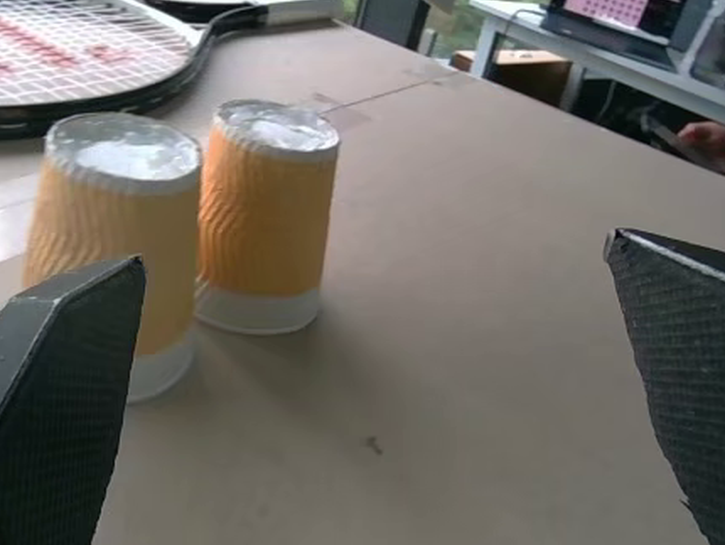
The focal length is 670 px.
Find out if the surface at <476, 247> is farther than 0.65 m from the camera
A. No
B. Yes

A. No

